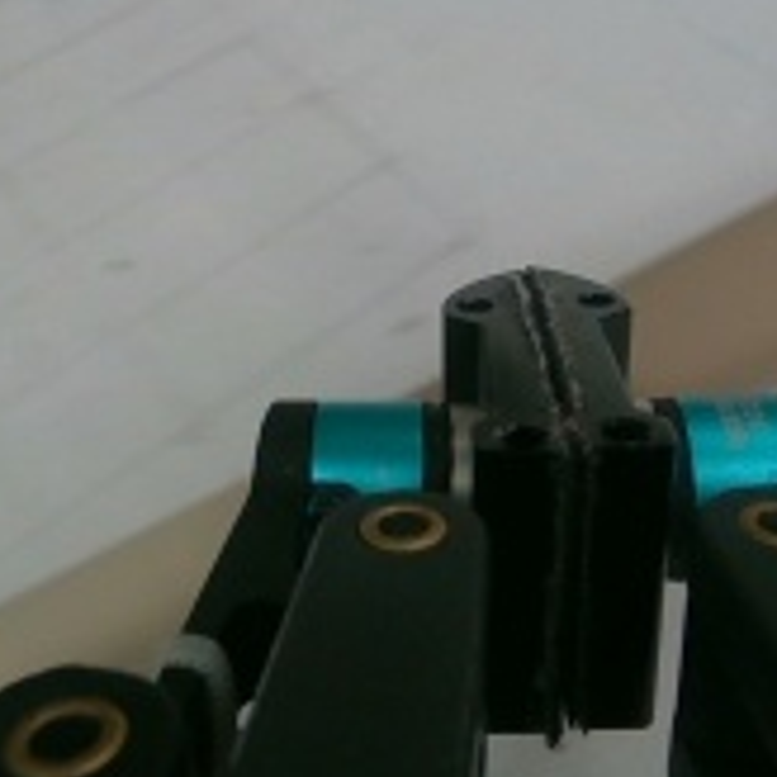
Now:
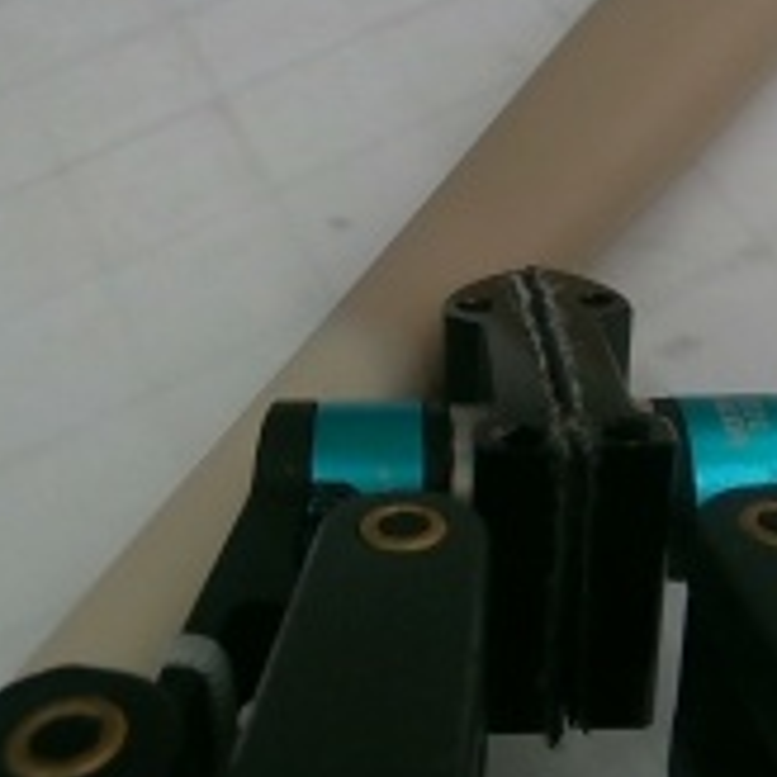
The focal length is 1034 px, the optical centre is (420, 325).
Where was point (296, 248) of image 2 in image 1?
[84, 291]
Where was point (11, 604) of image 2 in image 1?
out of view
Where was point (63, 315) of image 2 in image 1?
out of view
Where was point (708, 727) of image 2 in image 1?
on the gripper
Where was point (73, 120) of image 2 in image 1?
out of view
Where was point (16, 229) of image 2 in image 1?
out of view
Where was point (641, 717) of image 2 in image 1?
on the gripper
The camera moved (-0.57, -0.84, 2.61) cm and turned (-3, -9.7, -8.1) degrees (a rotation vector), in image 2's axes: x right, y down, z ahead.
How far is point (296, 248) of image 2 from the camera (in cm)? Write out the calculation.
Same point in image 1: (84, 291)
Lens distortion: small
With the camera's turn undone = (84, 291) rotated by (3, 9.7, 8.1) degrees = (279, 206)
Parallax in y = 206 - 248 = -42 px
Pixels from centre = 206 - 325 = -119 px
Depth = (focal length * move down - pixels from centre * move ahead) / parallax = (1034 * (-0.84) - (-119) * 2.61) / (-42) = (-868.56 - (-310.59)) / (-42) = -557.97 / (-42) = 13.3 cm
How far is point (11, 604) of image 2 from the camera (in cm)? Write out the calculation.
Same point in image 1: out of view, so can't triangulate
Depth: about 10.9 cm
